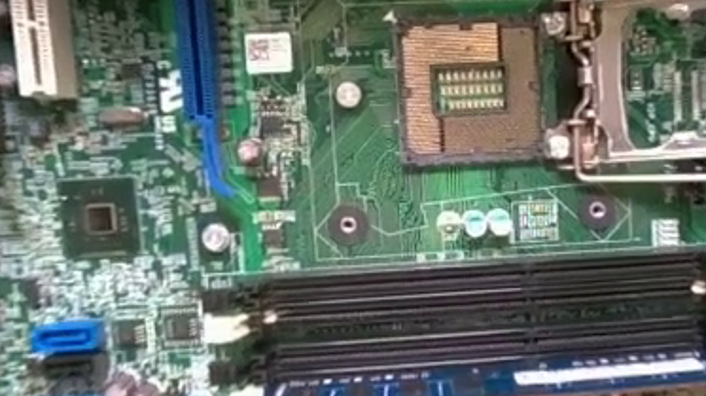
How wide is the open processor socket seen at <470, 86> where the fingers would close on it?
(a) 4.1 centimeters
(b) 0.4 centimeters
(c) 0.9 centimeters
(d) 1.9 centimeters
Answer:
a
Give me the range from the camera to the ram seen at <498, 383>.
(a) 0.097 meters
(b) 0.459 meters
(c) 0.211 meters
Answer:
c
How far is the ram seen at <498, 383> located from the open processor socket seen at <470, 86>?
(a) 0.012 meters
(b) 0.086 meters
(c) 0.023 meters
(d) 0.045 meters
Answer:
b
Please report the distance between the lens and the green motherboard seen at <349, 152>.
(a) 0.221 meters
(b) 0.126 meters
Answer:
a
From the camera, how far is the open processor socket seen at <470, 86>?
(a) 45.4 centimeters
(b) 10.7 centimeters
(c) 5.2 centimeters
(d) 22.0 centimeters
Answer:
d
